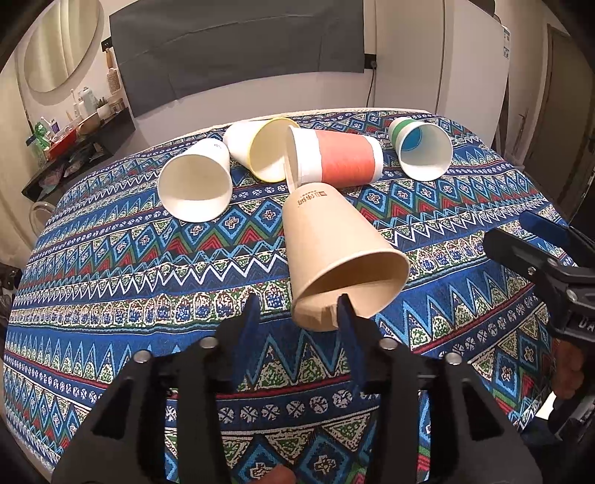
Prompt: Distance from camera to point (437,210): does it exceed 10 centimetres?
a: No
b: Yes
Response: b: Yes

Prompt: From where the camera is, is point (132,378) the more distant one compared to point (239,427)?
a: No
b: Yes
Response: a: No

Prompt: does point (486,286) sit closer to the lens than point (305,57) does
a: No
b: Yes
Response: b: Yes

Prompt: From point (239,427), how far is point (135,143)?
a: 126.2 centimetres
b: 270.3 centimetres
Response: a: 126.2 centimetres

